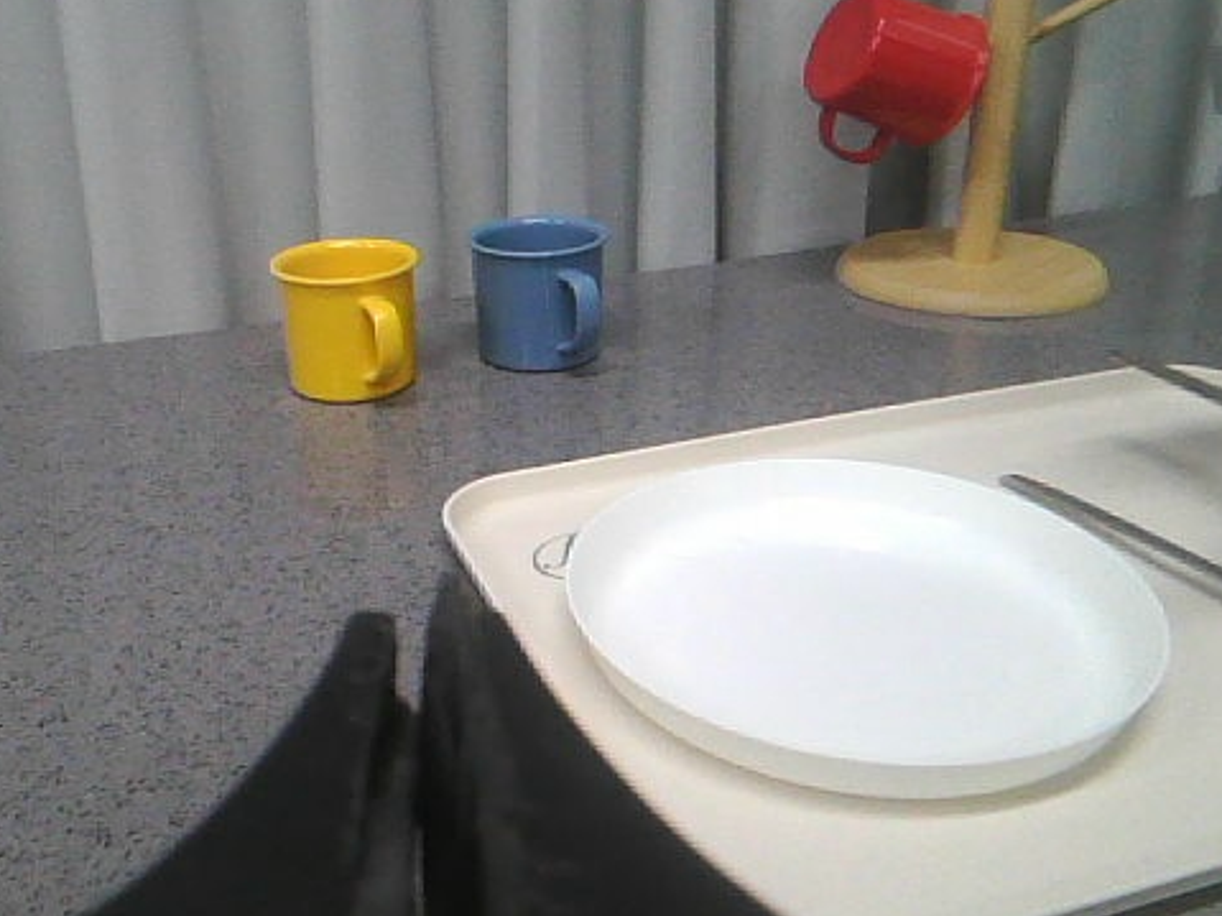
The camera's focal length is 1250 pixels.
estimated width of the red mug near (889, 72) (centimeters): 10
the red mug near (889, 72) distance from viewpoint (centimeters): 67
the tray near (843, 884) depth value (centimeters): 32
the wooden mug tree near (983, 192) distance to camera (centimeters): 74
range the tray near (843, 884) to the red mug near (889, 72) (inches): 19
